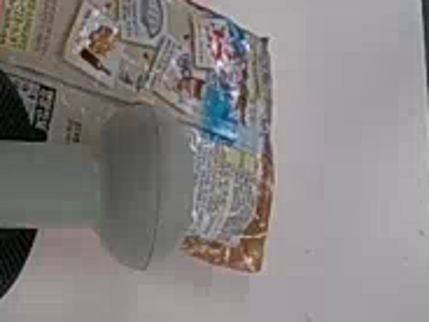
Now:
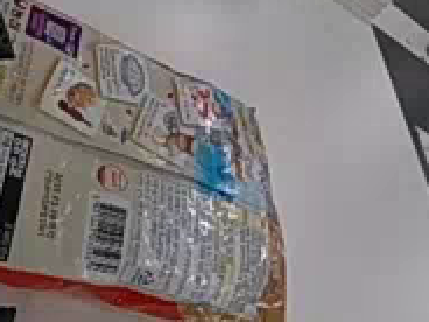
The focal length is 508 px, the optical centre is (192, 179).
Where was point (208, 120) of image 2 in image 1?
[220, 61]
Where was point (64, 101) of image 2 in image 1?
[85, 48]
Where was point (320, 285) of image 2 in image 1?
[302, 207]
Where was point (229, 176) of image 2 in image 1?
[233, 120]
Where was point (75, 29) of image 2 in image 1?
out of view
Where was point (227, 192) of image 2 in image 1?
[228, 136]
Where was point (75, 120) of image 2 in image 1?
[95, 68]
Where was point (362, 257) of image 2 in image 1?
[346, 180]
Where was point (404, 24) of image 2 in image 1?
out of view
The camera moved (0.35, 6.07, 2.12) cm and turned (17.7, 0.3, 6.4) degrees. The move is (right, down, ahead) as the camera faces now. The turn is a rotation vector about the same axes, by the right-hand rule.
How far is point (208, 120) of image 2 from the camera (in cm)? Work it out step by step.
Same point in image 1: (220, 61)
Lens distortion: small
Without the rotation = (220, 61) rotated by (-17.7, -0.3, -6.4) degrees = (212, 218)
Shift in y = 218 - 120 = 98 px
Pixels from centre = 218 - 179 = 39 px
Depth = (focal length * move down - pixels from centre * move ahead) / shift = (508 * 6.07 - 39 * 2.12) / 98 = (3083.56 - 82.68) / 98 = 3000.88 / 98 = 30.6 cm
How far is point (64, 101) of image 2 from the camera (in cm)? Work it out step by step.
Same point in image 1: (85, 48)
Lens distortion: small
Without the rotation = (85, 48) rotated by (-17.7, -0.3, -6.4) degrees = (80, 220)
Shift in y = 220 - 101 = 119 px
Pixels from centre = 220 - 179 = 41 px
Depth = (focal length * move down - pixels from centre * move ahead) / shift = (508 * 6.07 - 41 * 2.12) / 119 = (3083.56 - 86.92) / 119 = 2996.64 / 119 = 25.2 cm
